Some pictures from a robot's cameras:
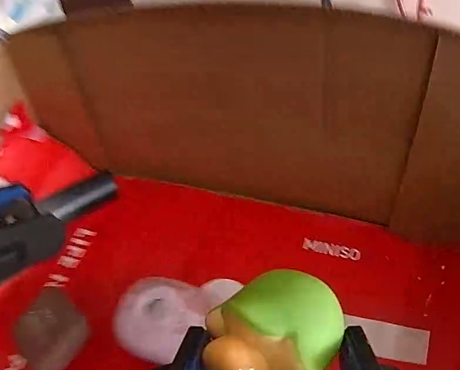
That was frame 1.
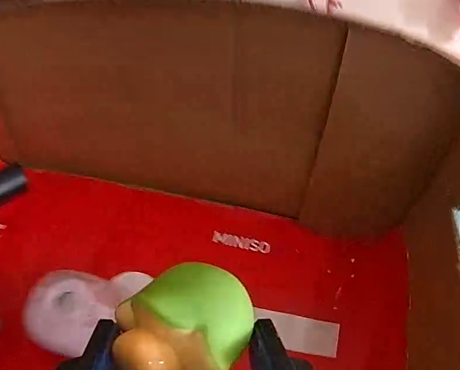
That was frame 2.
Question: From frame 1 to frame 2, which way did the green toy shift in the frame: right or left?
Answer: Left.

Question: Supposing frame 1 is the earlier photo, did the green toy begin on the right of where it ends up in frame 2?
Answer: Yes.

